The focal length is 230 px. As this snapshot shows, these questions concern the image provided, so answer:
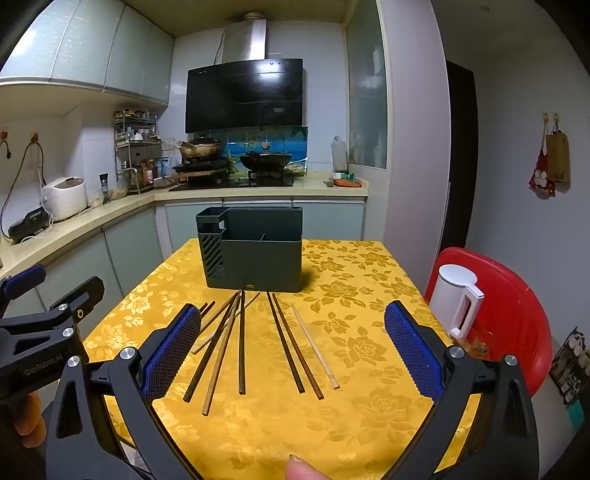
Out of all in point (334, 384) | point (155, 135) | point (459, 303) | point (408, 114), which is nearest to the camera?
point (334, 384)

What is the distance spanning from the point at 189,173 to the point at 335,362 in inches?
49.56

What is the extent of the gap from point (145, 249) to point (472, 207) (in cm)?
265.4

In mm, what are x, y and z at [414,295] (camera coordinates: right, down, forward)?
(266, 115, 436)

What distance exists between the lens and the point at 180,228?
1203 mm

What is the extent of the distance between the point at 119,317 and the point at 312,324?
15.31 inches

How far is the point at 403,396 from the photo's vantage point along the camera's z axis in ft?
0.73

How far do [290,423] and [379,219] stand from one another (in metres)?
0.91

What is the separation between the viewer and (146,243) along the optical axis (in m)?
1.09

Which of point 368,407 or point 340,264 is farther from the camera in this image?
point 340,264

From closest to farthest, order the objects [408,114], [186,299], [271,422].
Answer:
[271,422], [186,299], [408,114]

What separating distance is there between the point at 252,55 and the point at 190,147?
852mm

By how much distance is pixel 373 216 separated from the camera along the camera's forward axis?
104.2cm

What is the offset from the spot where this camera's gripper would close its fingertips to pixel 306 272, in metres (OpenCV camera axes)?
(0.033, 0.036, 0.417)

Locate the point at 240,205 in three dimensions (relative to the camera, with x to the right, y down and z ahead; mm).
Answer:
(-271, -194, 1155)

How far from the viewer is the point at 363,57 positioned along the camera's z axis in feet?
3.11

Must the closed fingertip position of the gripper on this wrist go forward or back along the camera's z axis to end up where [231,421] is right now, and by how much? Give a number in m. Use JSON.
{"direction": "forward", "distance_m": 0.069}

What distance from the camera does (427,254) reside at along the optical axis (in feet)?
3.13

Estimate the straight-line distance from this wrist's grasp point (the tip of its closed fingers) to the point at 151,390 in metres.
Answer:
0.09

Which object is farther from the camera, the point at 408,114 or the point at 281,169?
the point at 281,169

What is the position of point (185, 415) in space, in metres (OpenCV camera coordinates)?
(-0.132, 0.212, 0.194)

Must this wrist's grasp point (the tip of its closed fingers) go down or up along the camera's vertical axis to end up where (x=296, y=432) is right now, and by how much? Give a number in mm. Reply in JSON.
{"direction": "down", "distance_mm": 178}

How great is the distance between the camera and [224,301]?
433 millimetres

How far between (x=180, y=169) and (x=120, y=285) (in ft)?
2.49

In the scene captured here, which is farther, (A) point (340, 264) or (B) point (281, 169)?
(B) point (281, 169)

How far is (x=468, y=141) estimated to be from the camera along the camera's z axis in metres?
1.43

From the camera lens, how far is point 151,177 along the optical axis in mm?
1347
